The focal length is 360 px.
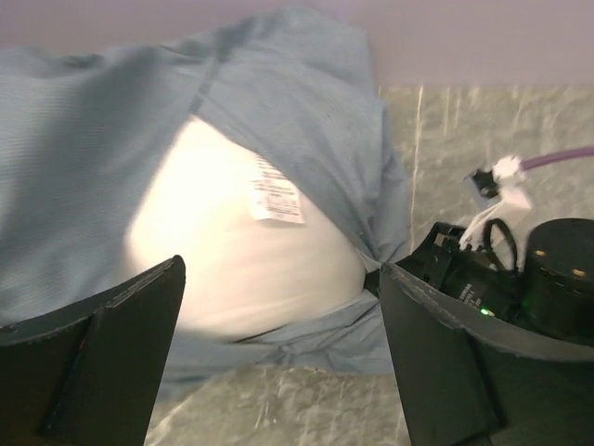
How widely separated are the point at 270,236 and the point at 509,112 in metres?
0.490

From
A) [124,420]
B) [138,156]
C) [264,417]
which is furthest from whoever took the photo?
[264,417]

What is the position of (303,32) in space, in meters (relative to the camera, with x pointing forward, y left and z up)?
(0.385, -0.008, 0.205)

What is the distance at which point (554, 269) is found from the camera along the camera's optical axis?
0.656 ft

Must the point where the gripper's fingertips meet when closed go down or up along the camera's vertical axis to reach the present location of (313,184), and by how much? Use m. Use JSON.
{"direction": "up", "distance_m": 0.054}

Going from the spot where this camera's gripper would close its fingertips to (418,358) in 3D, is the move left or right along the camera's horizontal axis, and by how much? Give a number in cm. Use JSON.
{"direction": "right", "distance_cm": 4.1}

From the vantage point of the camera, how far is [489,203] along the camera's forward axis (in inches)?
11.41

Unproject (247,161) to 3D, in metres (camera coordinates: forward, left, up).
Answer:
(0.301, 0.040, 0.053)

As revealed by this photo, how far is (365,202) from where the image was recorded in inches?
13.85

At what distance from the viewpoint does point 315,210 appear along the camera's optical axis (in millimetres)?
324

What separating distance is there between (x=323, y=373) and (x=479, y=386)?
385mm

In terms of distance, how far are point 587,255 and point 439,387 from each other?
17.2cm

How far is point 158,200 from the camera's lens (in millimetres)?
276

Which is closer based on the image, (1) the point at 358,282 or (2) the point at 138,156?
(2) the point at 138,156

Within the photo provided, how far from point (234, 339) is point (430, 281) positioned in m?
0.178

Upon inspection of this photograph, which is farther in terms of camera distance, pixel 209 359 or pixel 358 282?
pixel 358 282

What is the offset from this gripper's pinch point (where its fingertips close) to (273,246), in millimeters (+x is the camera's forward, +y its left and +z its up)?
(153, 13, 0)

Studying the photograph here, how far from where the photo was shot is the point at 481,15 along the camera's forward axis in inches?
17.67

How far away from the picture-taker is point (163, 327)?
12.8 cm

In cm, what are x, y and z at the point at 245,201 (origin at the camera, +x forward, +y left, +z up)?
(29.1, 4.0, 1.9)

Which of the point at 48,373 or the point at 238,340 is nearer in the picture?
the point at 48,373

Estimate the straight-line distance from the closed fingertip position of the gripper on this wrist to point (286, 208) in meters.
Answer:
0.159

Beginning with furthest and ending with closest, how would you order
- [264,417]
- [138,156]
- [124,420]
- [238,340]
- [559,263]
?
[264,417] → [238,340] → [138,156] → [559,263] → [124,420]

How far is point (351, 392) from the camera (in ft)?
1.389

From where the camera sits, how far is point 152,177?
0.278 meters

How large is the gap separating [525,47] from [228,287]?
533 mm

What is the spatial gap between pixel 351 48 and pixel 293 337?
309 mm
